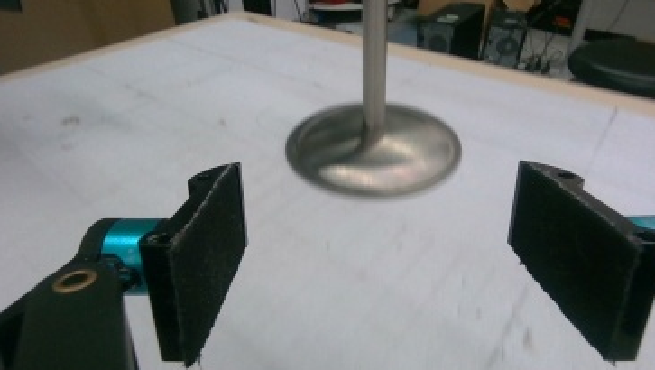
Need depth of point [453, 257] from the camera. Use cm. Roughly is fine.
23cm

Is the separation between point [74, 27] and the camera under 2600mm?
yep

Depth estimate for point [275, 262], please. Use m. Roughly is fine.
0.24m

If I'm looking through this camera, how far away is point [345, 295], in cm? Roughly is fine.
22cm

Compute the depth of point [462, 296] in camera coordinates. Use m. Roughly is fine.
0.21m

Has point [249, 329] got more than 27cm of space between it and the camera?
nope

